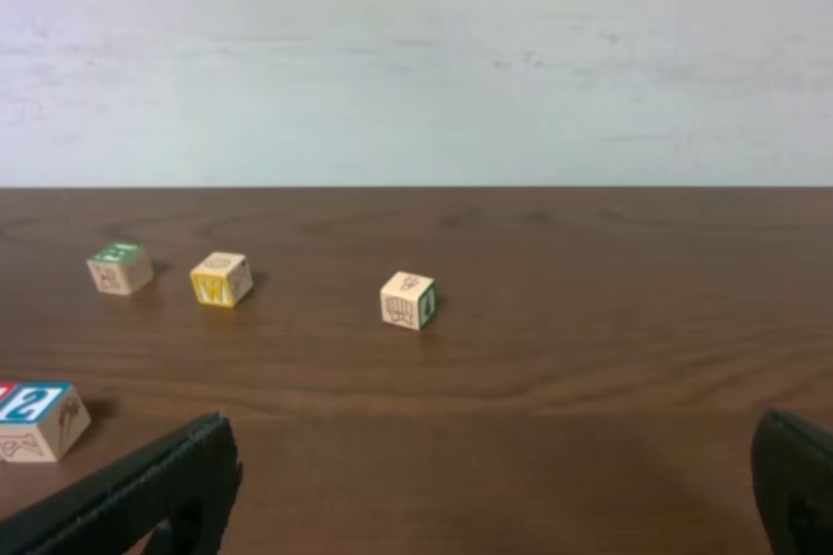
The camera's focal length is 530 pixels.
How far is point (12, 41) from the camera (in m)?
0.55
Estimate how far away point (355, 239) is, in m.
0.50
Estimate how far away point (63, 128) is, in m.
0.59
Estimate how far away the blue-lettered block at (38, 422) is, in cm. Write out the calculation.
Real size ~ 4.1 cm
Endpoints: (11, 394), (65, 451)
Apparent size = sqrt((65 - 11)**2 + (451 - 394)**2) = 79 px
Depth = focal length * real size / apparent size = 530 * 4.1 / 79 = 27.5 cm
